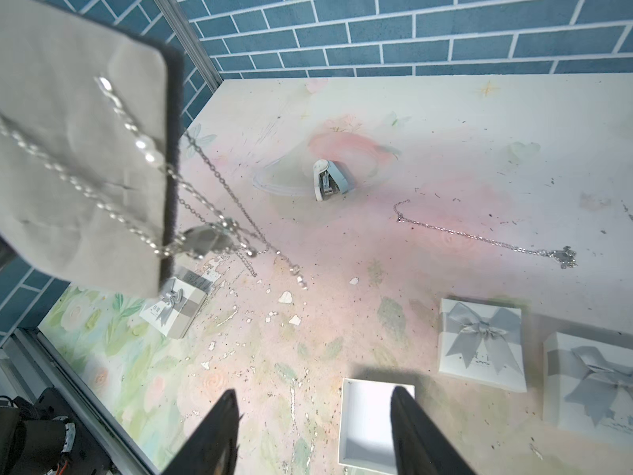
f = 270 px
how about the spot at (487, 151), is it farther than 20 cm from the camera
(Y/N)
Answer:
Y
the spot at (503, 19) further than 80 cm from cam
(Y/N)
Answer:
N
Tell me how far into the scene the spot at (388, 371) sits, measured from the camera. I need it in cm.
Answer:
30.4
What depth would a depth sensor at the camera report for the spot at (444, 356) (cm)?
Answer:
28.0
